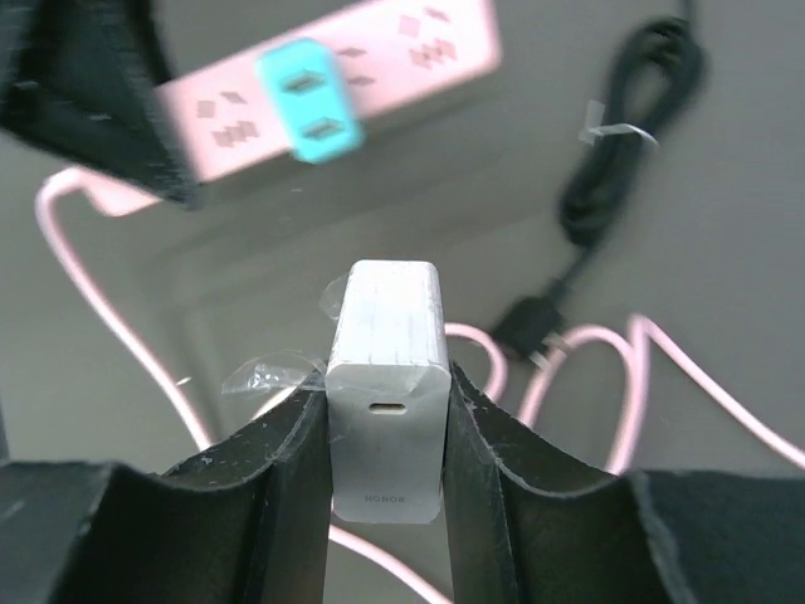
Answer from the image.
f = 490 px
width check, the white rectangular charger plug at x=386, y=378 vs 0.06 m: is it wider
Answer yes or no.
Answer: No.
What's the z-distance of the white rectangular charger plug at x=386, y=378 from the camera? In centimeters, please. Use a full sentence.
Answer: The white rectangular charger plug at x=386, y=378 has a depth from the camera of 10.9 cm.
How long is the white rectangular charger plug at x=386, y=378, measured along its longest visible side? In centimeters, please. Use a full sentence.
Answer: The longest side of the white rectangular charger plug at x=386, y=378 is approximately 7.4 cm.
